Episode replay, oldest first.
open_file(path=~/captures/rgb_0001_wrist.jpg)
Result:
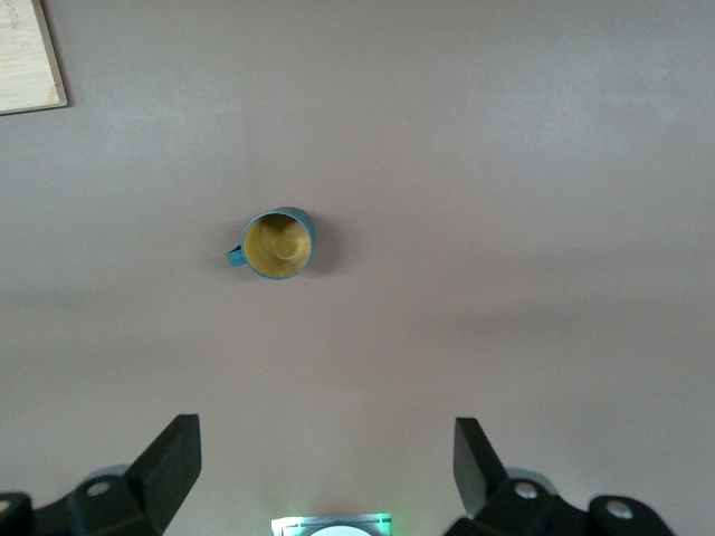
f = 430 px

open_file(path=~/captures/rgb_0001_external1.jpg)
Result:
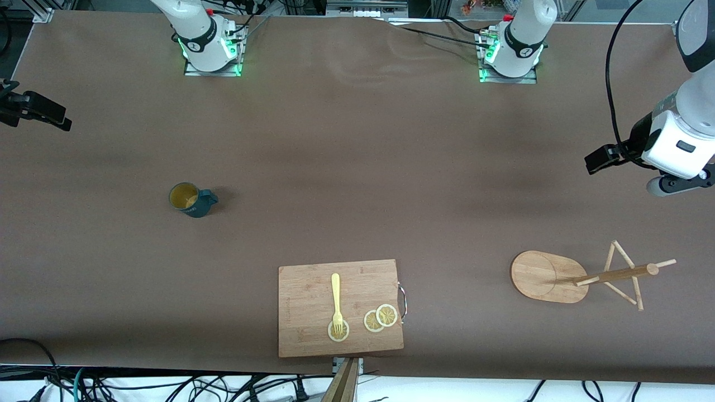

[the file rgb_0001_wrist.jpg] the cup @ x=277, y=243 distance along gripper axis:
17 inches
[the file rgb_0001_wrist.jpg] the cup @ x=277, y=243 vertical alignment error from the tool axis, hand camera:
2 inches up
